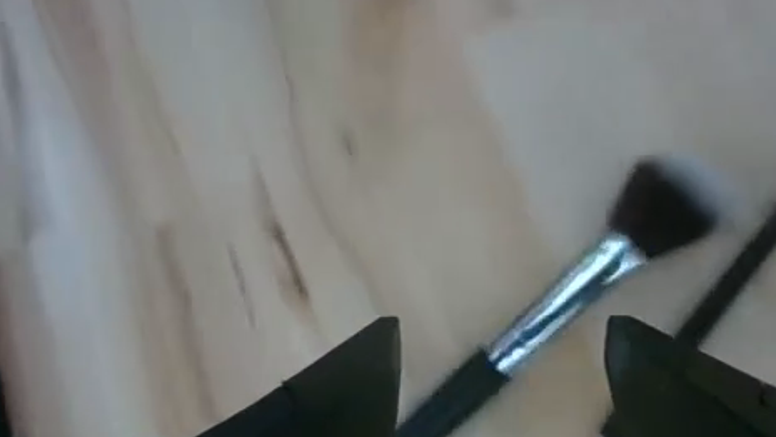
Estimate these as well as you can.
Suppose the picture is rotated 180 degrees. Which side of the gripper would the thin dark-handled brush at column 735, row 277 then be on, right or left?
left
On a mirror-reversed display of this view, which side of the thin dark-handled brush at column 735, row 277 would the thin dark brush handle at column 476, row 381 show up on, left or right?
right
Someone told to hand over the right one of the thin dark brush handle at column 476, row 381 and the silver ferrule at column 613, row 259, as seen in this photo, gives the thin dark brush handle at column 476, row 381. Was that wrong?
yes
If this photo were flipped upside down, would the thin dark brush handle at column 476, row 381 appear above the silver ferrule at column 613, row 259?
yes
